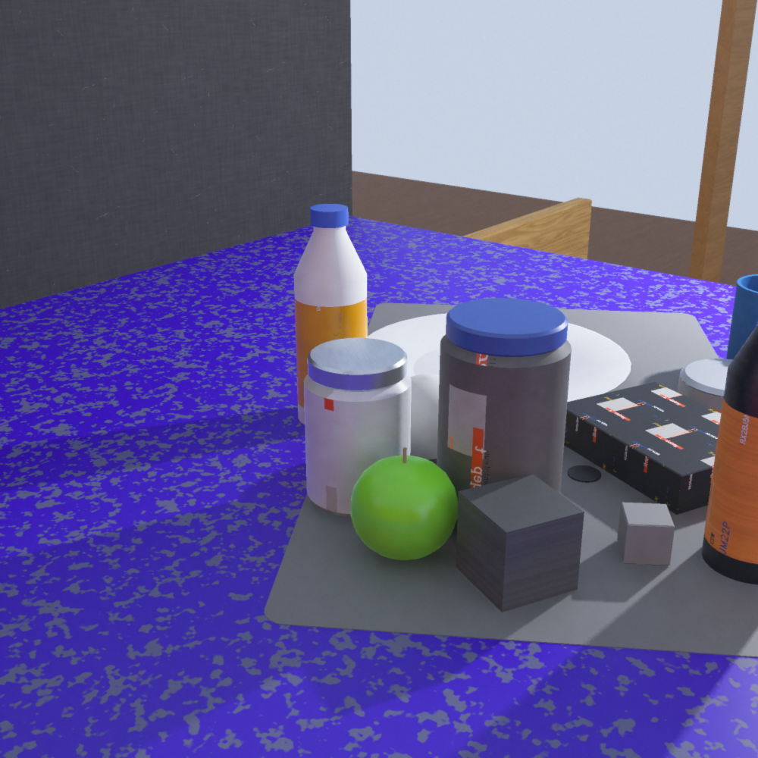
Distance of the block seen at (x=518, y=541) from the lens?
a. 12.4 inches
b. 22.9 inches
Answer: b
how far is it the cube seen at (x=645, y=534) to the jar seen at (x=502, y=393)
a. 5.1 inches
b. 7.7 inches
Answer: a
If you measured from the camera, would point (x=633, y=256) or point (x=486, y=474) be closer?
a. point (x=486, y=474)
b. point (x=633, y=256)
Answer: a
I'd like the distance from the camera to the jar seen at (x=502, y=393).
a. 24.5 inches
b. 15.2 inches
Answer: a
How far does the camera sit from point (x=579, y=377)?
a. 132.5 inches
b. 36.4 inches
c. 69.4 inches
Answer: b
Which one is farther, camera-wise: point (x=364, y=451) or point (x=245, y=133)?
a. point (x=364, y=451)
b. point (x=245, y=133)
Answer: b
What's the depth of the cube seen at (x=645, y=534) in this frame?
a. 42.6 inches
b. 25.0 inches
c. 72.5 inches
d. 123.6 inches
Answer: b
